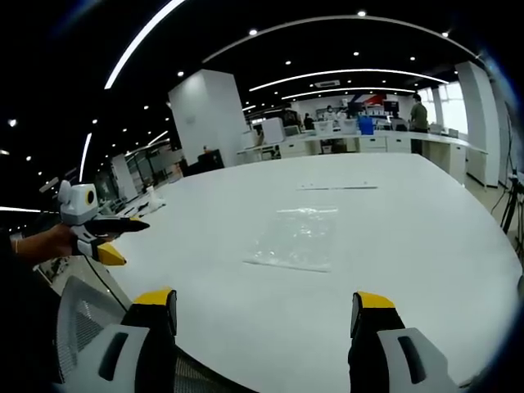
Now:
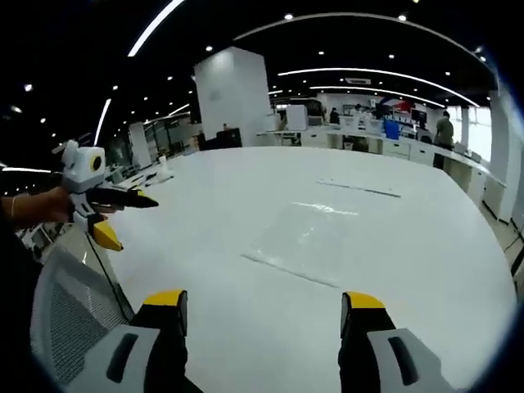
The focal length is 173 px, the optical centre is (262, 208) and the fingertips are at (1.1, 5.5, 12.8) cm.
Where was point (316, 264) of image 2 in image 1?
[309, 258]
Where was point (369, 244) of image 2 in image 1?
[355, 234]
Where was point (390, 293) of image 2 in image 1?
[385, 278]
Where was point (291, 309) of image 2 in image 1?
[295, 297]
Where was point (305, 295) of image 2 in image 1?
[305, 284]
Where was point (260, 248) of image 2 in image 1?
[257, 253]
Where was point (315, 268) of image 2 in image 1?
[310, 262]
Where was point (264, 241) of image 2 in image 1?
[260, 246]
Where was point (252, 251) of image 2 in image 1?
[250, 257]
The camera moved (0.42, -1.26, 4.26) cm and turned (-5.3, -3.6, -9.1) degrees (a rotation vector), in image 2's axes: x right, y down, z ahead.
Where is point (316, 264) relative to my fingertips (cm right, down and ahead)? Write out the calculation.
Same point in image 1: (309, 258)
Lens distortion: small
With the camera's turn undone = (309, 258) rotated by (5.3, 3.6, 9.1) degrees = (312, 249)
Parallax in y = 249 - 264 = -15 px
Pixels from centre = 249 - 208 = 41 px
Depth = (focal length × move down - pixels from centre × move ahead) / parallax = (173 × (-1.26) - 41 × 4.26) / (-15) = (-217.98 - 174.66) / (-15) = -392.64 / (-15) = 26.2 cm
Right of the camera ≈ 8.8 cm
Down from the camera ≈ 9.2 cm
From the fingertips = (right, down, depth) - fingertips = (8.8, 9.2, 26.2) - (1.1, 5.5, 12.8) = (7.7, 3.7, 13.4) cm
Would the fingertips close on that exact spot? no
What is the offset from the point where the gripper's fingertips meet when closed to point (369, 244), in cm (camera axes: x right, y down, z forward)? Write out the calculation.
Same point in image 1: (355, 234)
Lens distortion: too large to triangulate
Estimated depth ≈ 27.3 cm
Right of the camera ≈ 20.0 cm
Down from the camera ≈ 6.7 cm
From the fingertips = (right, down, depth) - fingertips = (20.0, 6.7, 27.3) - (1.1, 5.5, 12.8) = (18.9, 1.2, 14.5) cm
Would the fingertips close on that exact spot? no
